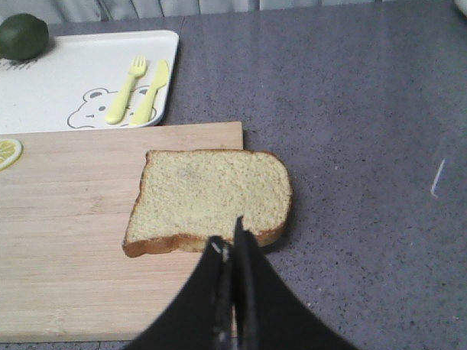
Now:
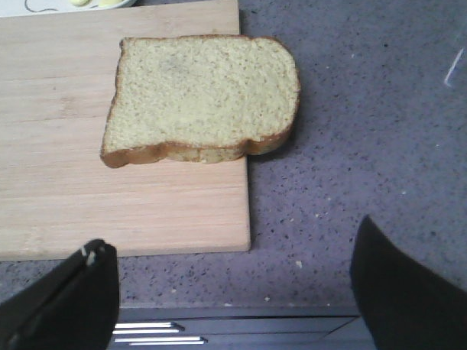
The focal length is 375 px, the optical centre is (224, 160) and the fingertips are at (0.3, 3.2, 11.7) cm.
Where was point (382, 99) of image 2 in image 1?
[362, 204]
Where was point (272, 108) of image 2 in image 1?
[268, 208]
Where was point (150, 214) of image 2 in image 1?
[161, 299]
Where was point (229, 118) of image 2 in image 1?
[233, 215]
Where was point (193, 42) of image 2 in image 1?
[205, 154]
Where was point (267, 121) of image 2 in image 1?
[265, 218]
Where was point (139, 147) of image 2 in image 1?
[156, 238]
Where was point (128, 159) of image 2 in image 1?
[146, 249]
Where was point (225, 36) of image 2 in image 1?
[230, 150]
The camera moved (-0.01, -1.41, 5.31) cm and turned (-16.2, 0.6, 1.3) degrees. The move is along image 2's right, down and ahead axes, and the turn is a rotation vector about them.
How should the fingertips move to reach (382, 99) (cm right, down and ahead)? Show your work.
In image 1: (362, 204)
Lens distortion: small
Corrected for the turn = (362, 204) rotated by (16.2, -0.6, -1.3) degrees = (358, 94)
Disparity in x = 358 - 382 = -24 px
Pixels from centre = 358 - 224 = 134 px
Depth = (focal length * move right - pixels from centre * move ahead) / disparity = (375 * (-0.01) - 134 * 5.31) / (-24) = (-3.75 - 711.54) / (-24) = -715.29 / (-24) = 29.8 cm
Right of the camera: about 12.4 cm
Down from the camera: about -4.7 cm
From the fingertips = (right, down, depth) - fingertips = (12.4, -4.7, 29.8) - (0.3, 3.2, 11.7) = (12.1, -7.9, 18.1) cm
Is that point where the fingertips would close? no
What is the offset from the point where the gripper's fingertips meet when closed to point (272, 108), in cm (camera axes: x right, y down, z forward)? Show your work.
In image 1: (268, 208)
Lens distortion: small
Corrected for the turn = (268, 208) rotated by (16.2, -0.6, -1.3) degrees = (264, 100)
Disparity in x = 264 - 272 = -8 px, too small to triangulate
Depth by eye: about 26.8 cm
Right of the camera = (x - centre x) * depth / focal length = (272 - 224) * 26.8 / 375 = 3.4 cm
Down from the camera = (y - centre y) * depth / focal length = (108 - 160) * 26.8 / 375 = -3.7 cm
From the fingertips = (right, down, depth) - fingertips = (3.4, -3.7, 26.8) - (0.3, 3.2, 11.7) = (3.1, -6.9, 15.1) cm
Is that point where the fingertips would close? no
